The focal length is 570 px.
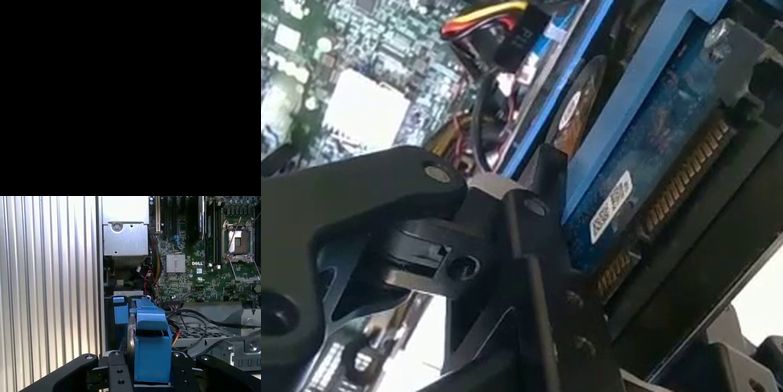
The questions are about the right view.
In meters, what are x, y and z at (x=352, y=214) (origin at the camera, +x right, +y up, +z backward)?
(-0.025, -0.003, -0.089)

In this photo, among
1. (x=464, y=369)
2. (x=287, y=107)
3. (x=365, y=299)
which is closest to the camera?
(x=464, y=369)

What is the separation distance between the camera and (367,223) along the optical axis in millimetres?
90

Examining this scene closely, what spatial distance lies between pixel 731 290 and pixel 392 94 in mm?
309

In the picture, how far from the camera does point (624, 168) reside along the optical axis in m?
0.121

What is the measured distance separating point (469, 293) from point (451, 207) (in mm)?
17

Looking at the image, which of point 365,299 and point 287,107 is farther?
point 287,107

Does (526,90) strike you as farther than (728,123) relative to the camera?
Yes

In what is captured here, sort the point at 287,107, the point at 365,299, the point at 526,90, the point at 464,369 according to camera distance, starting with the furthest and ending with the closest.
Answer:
1. the point at 287,107
2. the point at 526,90
3. the point at 365,299
4. the point at 464,369

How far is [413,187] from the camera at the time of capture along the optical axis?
10.0cm

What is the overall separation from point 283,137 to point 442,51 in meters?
0.127

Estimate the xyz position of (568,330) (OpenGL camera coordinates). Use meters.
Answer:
(0.007, -0.019, -0.082)

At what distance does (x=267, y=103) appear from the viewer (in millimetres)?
390

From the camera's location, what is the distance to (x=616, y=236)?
0.372 feet

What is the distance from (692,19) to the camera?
117 millimetres

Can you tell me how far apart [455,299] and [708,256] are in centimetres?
4.8

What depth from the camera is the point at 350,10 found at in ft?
1.170

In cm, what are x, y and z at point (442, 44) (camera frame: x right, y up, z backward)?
(-4.7, 9.2, -35.7)

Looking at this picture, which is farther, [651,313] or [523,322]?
[651,313]

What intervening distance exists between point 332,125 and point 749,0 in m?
0.327

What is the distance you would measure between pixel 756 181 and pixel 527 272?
0.042 m

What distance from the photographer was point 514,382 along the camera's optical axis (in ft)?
0.255

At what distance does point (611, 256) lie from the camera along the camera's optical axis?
0.112 metres
